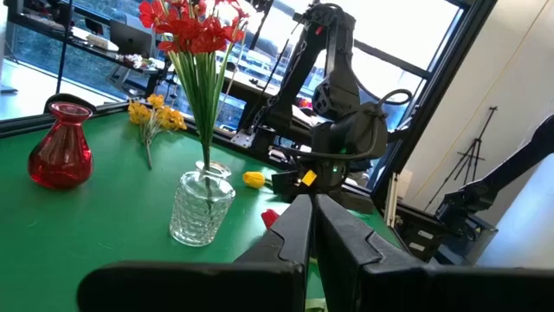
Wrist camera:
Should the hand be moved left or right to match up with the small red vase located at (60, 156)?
left
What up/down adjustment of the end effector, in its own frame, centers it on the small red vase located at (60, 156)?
61 millimeters down
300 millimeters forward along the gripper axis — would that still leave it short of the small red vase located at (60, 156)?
no
